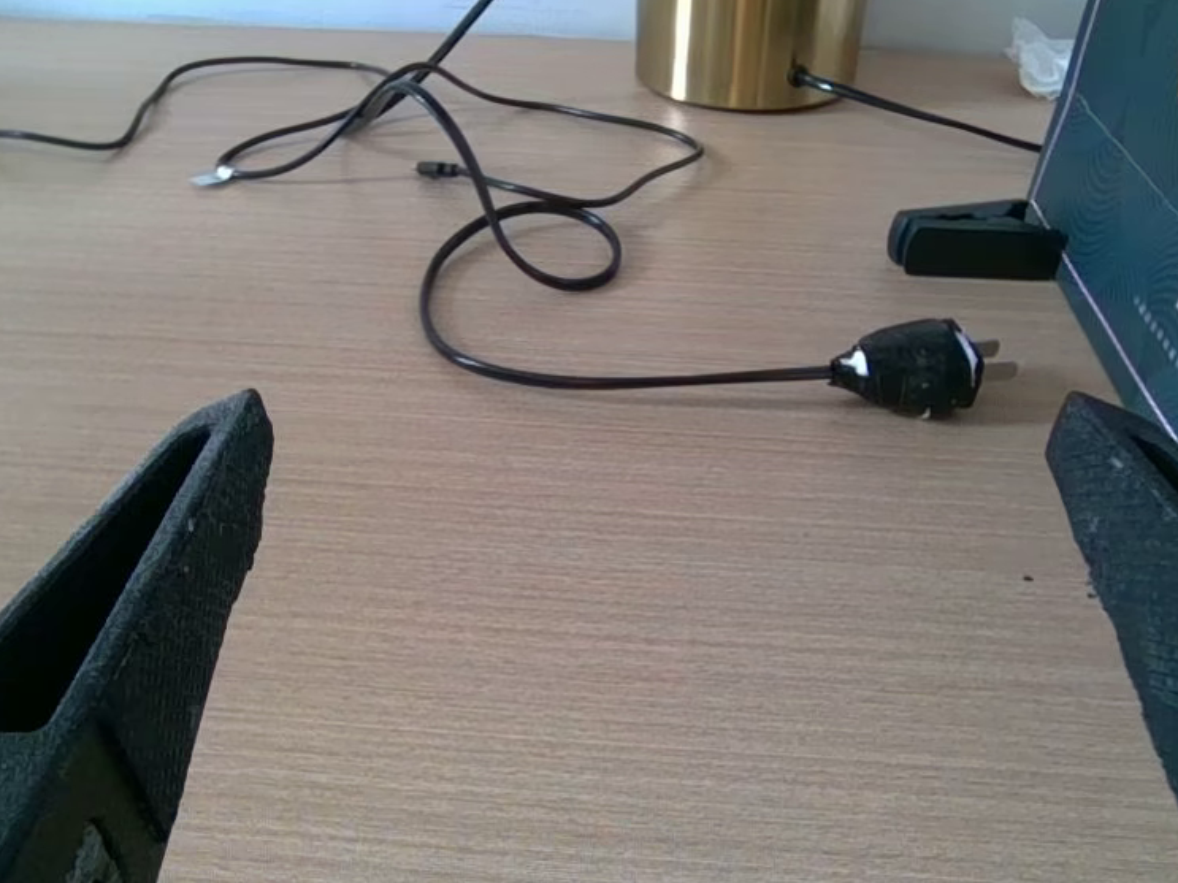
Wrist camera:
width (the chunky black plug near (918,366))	2.8 cm
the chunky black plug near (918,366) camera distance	29.7 cm
